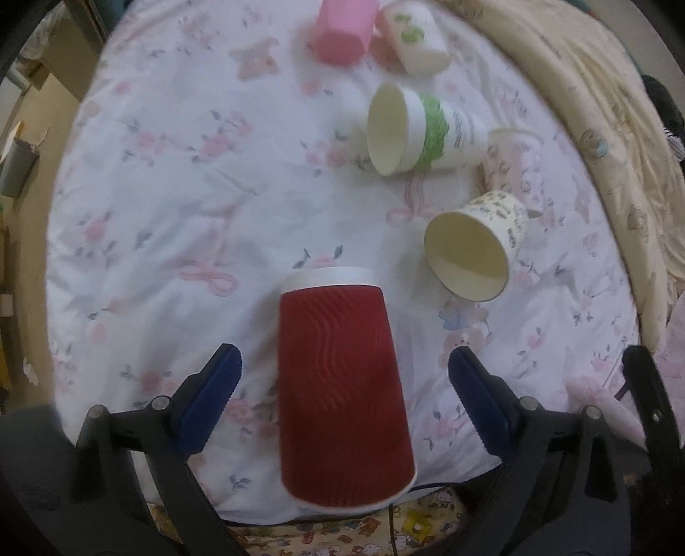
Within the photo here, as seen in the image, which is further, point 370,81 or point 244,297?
point 370,81

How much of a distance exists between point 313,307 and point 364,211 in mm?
97

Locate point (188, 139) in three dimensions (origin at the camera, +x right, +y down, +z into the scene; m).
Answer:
(-0.127, -0.111, 0.168)

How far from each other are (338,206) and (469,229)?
9.5 centimetres

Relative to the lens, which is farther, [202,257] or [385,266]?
[385,266]

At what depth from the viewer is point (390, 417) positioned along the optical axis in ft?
0.39

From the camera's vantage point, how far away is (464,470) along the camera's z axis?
0.585 ft

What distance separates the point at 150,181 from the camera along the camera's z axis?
15.9 cm

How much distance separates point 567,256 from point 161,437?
365 mm

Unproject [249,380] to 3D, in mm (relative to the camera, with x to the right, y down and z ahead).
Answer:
(-65, 73, 164)

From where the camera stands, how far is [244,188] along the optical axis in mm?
177

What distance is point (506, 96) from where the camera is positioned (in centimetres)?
23.0

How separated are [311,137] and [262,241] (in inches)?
3.63

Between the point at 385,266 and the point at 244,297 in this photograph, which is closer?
the point at 244,297

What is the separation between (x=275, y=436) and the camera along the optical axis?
6.30 inches

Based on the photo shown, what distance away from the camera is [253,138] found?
7.07 inches

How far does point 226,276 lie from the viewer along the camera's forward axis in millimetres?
170

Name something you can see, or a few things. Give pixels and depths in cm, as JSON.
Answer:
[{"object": "cream patterned cup", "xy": [475, 248], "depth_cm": 15.6}, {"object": "bed", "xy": [171, 193], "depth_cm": 16.3}, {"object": "green-banded cup", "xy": [420, 128], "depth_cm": 14.4}, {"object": "red cup", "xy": [338, 385], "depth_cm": 11.6}]
